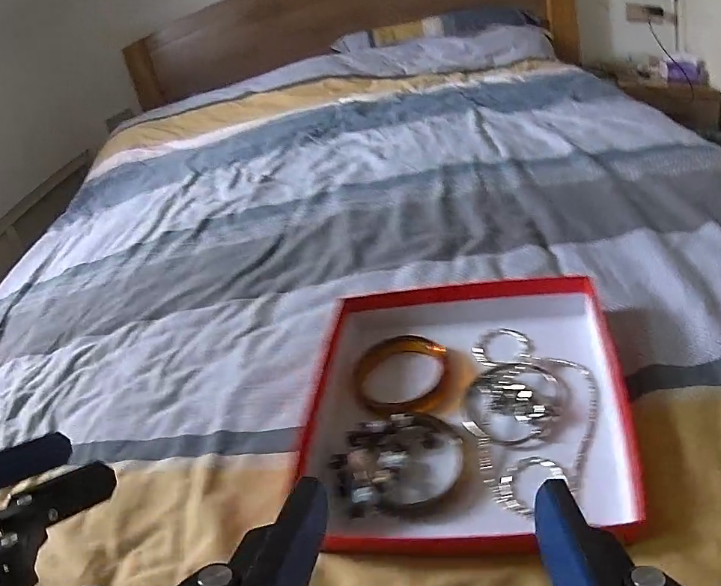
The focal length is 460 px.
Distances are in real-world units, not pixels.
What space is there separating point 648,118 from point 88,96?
2300mm

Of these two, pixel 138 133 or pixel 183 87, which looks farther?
pixel 183 87

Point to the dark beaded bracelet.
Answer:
(372, 461)

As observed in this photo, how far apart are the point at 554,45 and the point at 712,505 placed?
1.805 m

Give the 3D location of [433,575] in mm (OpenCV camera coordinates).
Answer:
(36, 151, 213)

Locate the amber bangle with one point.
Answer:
(410, 372)

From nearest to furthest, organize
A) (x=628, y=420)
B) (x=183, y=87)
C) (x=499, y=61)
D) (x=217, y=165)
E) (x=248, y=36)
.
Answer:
1. (x=628, y=420)
2. (x=217, y=165)
3. (x=499, y=61)
4. (x=248, y=36)
5. (x=183, y=87)

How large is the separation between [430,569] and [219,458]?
7.41 inches

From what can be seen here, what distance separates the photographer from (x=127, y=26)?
1658 mm

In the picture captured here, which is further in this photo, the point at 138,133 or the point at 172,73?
the point at 172,73

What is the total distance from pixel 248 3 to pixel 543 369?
6.204ft

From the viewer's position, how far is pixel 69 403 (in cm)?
44.8

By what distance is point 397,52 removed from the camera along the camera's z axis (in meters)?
1.447

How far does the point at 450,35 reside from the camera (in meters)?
1.448

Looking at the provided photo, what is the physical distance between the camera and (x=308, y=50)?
5.499ft

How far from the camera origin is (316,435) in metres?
0.304

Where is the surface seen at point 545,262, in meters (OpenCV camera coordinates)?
(0.172, -0.032, 0.412)

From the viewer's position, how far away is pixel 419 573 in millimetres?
217

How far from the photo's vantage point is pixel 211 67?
174.3 centimetres
